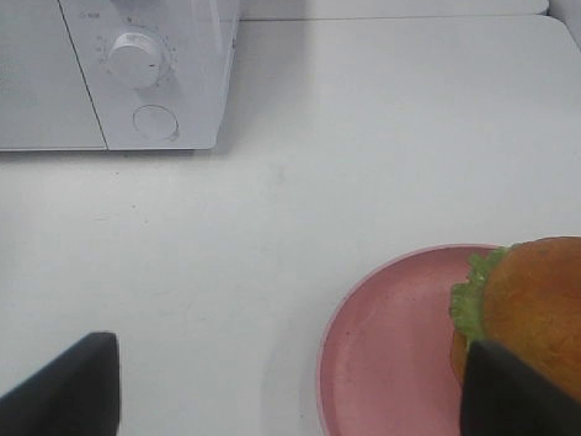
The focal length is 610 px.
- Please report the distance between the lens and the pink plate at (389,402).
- 35.7 centimeters.
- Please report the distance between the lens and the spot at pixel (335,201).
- 48.2 centimeters.
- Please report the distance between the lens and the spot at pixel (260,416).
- 36.4 centimeters.
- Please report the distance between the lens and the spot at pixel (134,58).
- 43.8 centimeters.
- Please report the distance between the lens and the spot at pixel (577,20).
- 63.0 centimeters.
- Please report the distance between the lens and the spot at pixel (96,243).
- 46.4 centimeters.
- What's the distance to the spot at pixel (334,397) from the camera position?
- 35.8 centimeters.
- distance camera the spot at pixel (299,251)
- 44.9 centimeters.
